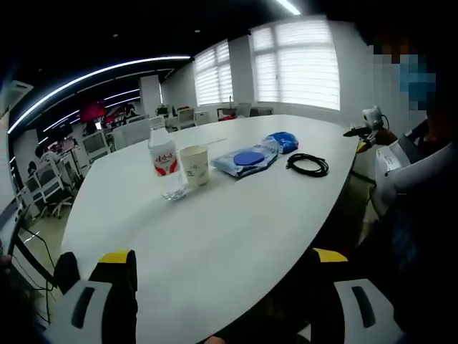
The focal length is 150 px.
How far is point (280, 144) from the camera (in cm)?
51.0
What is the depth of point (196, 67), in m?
3.825
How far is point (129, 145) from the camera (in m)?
1.096
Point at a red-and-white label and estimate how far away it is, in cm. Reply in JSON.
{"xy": [164, 159], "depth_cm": 26.5}
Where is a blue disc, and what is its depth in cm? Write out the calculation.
Position in the image: (246, 160)
Edges: (233, 158), (264, 158)
Size in pixels = 264 - 233 = 31 px
Actual size ≈ 9.4 cm
Distance from the camera = focal length · actual size / size in pixels = 150 · 9.4 / 31 = 45.5 cm
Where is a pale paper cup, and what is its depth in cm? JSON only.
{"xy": [195, 165], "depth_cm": 32.9}
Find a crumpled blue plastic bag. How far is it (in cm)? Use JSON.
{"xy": [280, 141], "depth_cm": 52.0}
